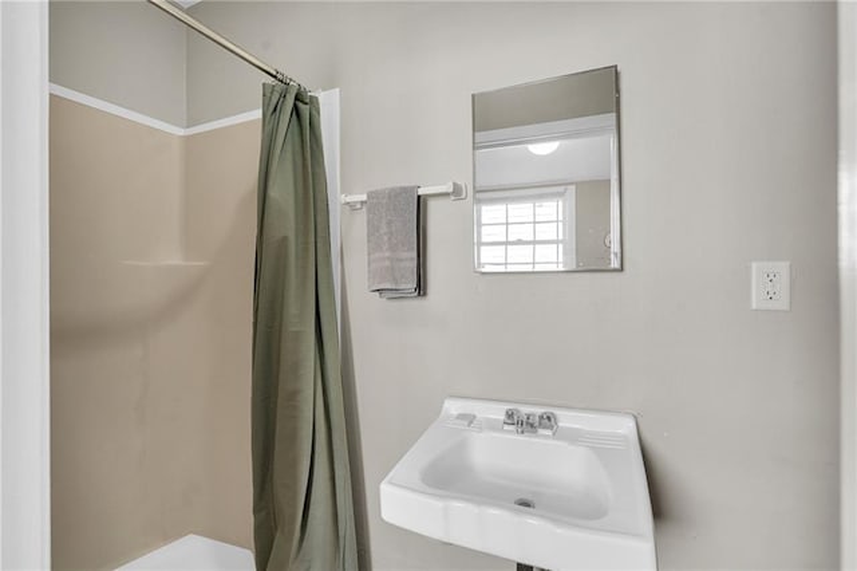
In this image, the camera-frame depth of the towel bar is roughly one hundred forty-five centimetres.
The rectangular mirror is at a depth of one hundred thirty-five centimetres.
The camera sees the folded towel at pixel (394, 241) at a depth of one hundred forty-seven centimetres.
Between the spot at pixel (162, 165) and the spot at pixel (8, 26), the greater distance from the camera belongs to the spot at pixel (162, 165).
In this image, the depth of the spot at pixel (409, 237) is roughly one hundred forty-five centimetres.
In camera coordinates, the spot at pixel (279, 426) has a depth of one hundred forty-three centimetres.
